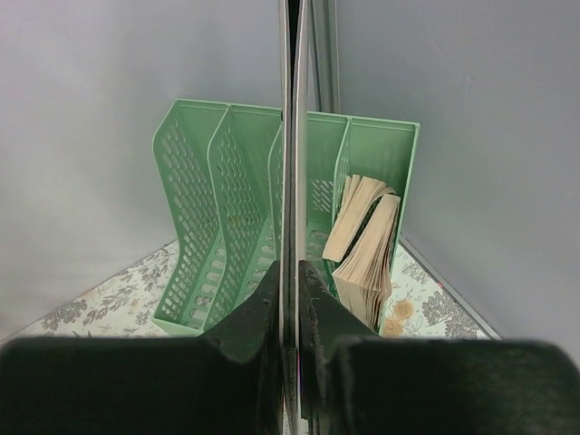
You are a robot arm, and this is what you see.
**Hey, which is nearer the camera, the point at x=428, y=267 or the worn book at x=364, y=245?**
The worn book at x=364, y=245 is the nearer one.

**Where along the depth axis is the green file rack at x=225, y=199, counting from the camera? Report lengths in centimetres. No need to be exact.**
It's 55 cm away.

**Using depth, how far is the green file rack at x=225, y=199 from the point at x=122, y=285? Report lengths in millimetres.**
I'd say 302 mm.

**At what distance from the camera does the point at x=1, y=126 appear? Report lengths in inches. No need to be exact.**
The point at x=1, y=126 sits about 18 in away.

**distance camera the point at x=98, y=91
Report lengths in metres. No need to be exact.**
0.48 m from the camera.

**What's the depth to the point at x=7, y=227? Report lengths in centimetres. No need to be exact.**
I'd estimate 53 cm.

